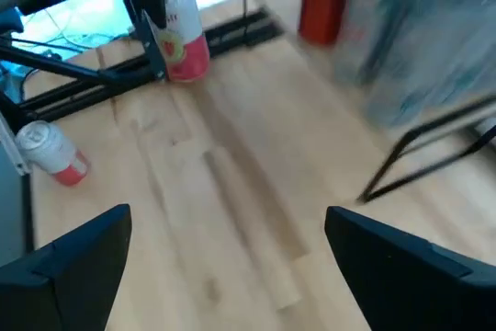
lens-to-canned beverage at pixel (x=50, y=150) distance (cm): 46
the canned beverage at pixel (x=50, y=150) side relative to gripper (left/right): left
